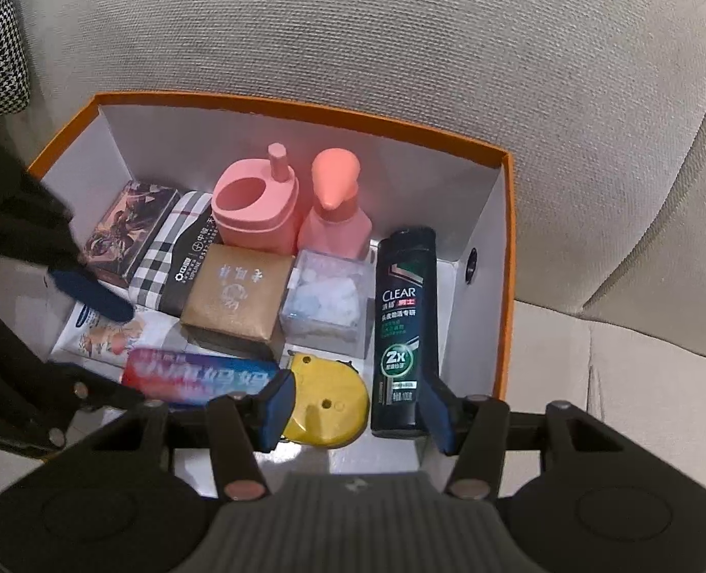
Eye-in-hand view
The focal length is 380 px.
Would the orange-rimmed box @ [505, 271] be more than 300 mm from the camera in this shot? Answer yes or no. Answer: No
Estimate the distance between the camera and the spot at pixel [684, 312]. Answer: 225 mm
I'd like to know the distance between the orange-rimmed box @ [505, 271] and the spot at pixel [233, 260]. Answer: 147 mm
